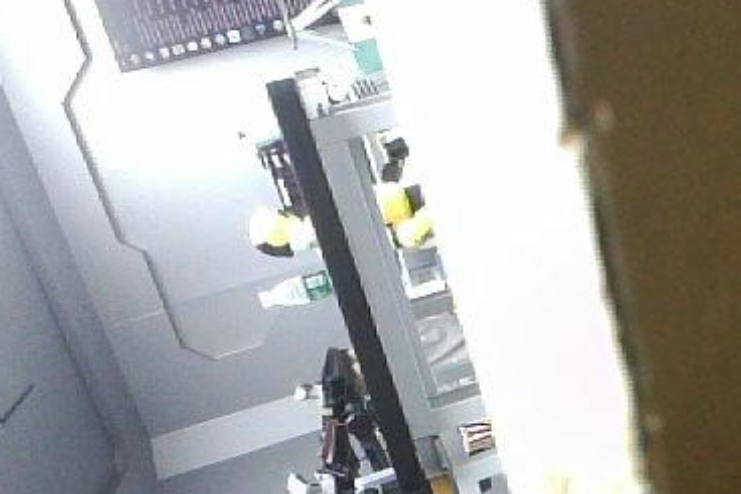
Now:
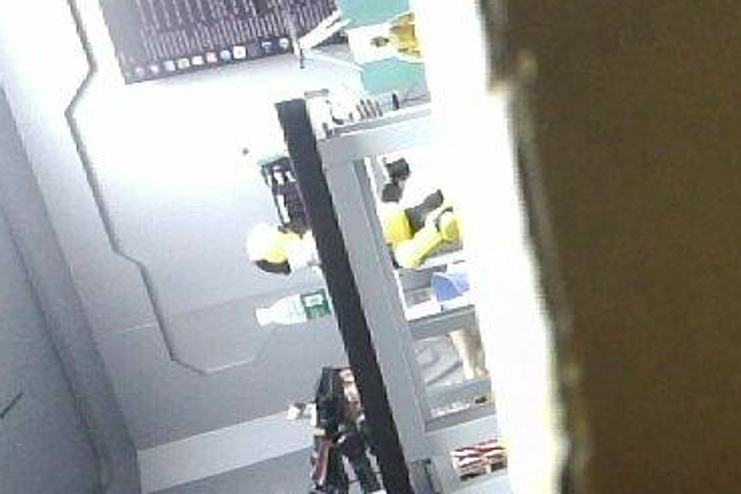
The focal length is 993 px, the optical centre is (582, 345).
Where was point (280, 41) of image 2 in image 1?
[274, 23]
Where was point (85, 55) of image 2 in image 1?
[80, 45]
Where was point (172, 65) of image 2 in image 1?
[167, 52]
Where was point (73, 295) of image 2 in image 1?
[79, 285]
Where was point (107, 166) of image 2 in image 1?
[107, 155]
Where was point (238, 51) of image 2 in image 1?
[233, 35]
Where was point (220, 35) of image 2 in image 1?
[213, 19]
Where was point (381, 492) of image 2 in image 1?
[389, 470]
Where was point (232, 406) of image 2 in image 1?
[241, 390]
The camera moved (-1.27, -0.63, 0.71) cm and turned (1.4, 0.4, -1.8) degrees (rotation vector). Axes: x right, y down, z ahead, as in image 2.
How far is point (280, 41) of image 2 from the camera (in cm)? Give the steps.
Same point in image 1: (274, 23)
Lens distortion: small
With the camera's turn undone = (274, 23) rotated by (-1.4, -0.4, 1.8) degrees = (279, 39)
Disparity in y = 39 - 41 = -2 px, too small to triangulate
Depth by eye ≈ 557.5 cm
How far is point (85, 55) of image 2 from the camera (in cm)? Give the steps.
Same point in image 1: (80, 45)
Lens distortion: small
With the camera's turn undone = (80, 45) rotated by (-1.4, -0.4, 1.8) degrees = (84, 55)
Disparity in x = 84 - 85 = -1 px, too small to triangulate
Depth by eye ≈ 539.3 cm
